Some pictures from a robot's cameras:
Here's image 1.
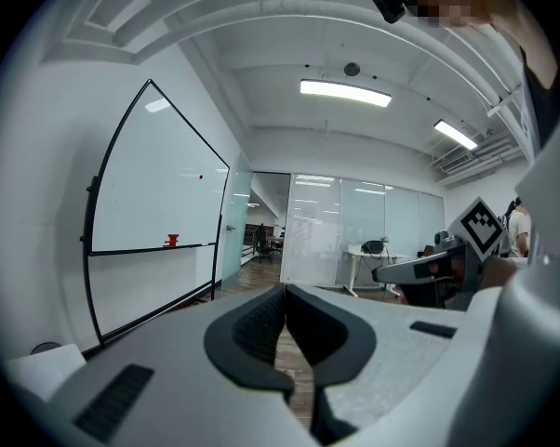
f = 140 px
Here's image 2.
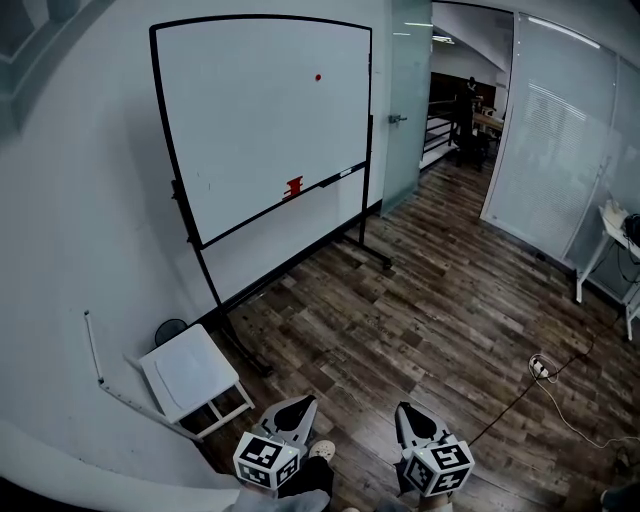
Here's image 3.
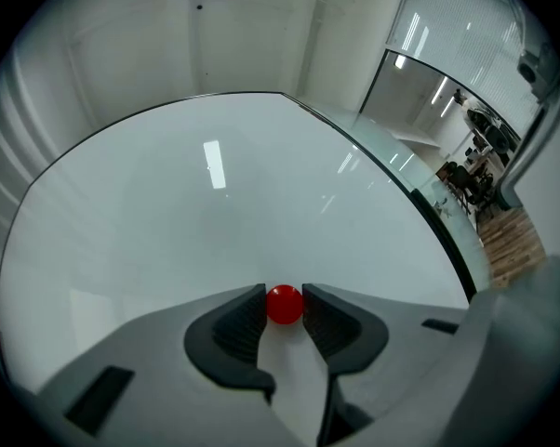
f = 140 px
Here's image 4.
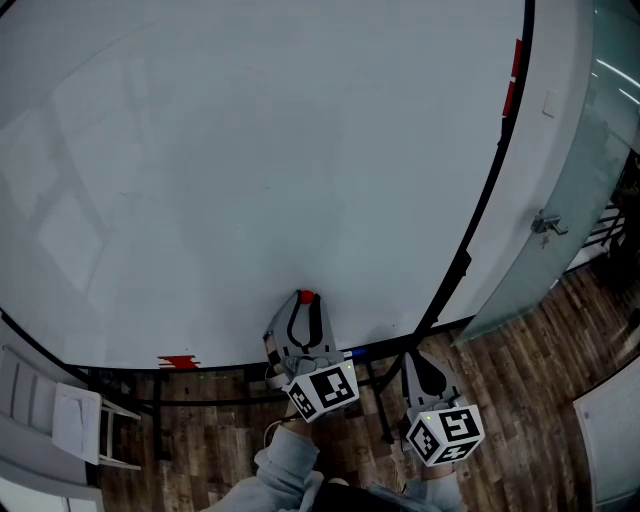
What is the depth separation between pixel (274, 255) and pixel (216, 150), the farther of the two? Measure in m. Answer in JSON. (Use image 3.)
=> {"estimate_m": 0.06}
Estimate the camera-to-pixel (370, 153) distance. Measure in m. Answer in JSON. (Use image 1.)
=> {"estimate_m": 2.74}
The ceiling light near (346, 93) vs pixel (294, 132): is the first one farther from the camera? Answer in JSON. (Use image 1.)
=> {"estimate": false}
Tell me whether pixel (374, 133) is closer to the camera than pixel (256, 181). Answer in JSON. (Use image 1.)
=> {"estimate": true}
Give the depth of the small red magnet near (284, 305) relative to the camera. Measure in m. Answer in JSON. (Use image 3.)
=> {"estimate_m": 0.10}
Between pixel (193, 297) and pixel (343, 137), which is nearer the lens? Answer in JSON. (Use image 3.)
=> {"estimate": "pixel (193, 297)"}
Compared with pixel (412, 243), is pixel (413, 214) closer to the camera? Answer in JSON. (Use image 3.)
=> {"estimate": false}
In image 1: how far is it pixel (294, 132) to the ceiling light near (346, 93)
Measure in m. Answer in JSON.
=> {"estimate_m": 1.77}
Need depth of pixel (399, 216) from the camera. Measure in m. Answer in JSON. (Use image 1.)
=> {"estimate_m": 2.65}
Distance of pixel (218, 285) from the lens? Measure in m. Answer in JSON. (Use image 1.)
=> {"estimate_m": 2.11}
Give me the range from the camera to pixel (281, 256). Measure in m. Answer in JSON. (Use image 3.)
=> {"estimate_m": 0.13}
